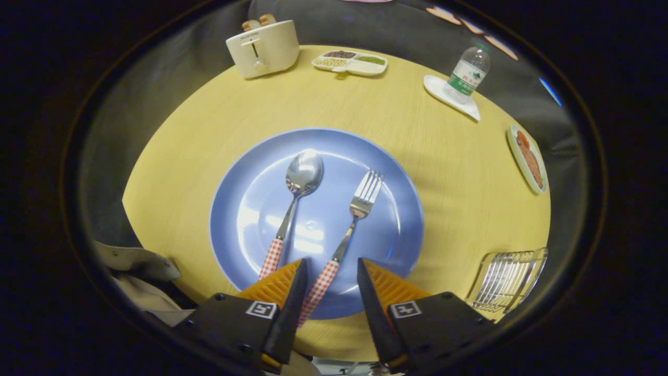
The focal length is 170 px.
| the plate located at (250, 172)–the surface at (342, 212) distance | 11.2 cm. |
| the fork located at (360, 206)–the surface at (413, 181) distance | 7.9 cm. |
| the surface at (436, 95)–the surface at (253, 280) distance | 45.9 cm. |
